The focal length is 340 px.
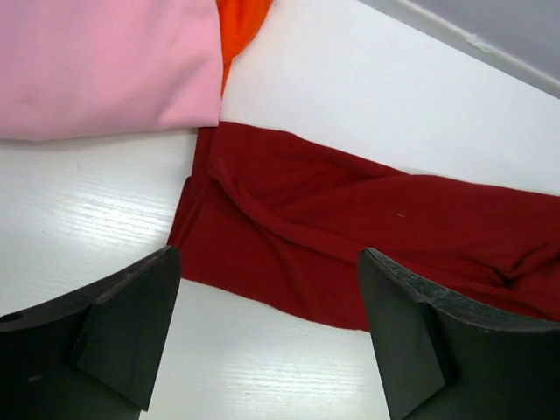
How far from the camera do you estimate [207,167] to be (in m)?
0.318

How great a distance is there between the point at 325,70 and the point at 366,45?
0.222 feet

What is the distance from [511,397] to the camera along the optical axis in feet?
0.185

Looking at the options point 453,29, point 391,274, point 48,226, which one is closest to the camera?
point 391,274

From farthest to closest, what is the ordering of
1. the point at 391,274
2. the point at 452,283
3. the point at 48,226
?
the point at 452,283 → the point at 48,226 → the point at 391,274

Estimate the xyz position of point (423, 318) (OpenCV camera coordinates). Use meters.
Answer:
(0.034, 0.025, 0.082)

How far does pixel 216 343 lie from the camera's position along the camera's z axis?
32.2 centimetres

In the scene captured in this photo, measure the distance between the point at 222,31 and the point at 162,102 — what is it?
3.90 inches

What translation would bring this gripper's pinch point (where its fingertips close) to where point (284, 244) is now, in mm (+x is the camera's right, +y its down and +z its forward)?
(8, 13, 192)

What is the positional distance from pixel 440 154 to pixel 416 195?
80mm

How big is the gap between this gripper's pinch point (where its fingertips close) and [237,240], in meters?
0.179

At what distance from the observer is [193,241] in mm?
312

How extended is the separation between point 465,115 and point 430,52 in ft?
0.307

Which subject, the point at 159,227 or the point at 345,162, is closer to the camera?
the point at 159,227

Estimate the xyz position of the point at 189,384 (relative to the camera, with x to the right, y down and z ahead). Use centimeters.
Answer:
(-8.5, 15.5, 31.1)

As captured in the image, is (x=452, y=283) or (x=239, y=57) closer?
(x=239, y=57)

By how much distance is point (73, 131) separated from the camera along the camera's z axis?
0.267m

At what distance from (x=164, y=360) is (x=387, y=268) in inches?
10.42

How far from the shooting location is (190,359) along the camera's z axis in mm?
313

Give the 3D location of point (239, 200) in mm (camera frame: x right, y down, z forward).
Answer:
(-40, -13, 318)

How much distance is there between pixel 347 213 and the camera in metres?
0.368

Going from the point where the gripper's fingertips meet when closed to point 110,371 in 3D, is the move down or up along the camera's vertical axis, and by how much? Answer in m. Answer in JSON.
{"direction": "down", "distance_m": 0.025}

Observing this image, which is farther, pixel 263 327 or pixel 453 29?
pixel 453 29

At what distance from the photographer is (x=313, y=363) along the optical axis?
352 millimetres

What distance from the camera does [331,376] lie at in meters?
0.358

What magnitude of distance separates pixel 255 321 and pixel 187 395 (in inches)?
3.48

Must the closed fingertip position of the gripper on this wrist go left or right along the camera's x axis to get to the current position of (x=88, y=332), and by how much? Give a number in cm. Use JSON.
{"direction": "left", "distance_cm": 4.0}
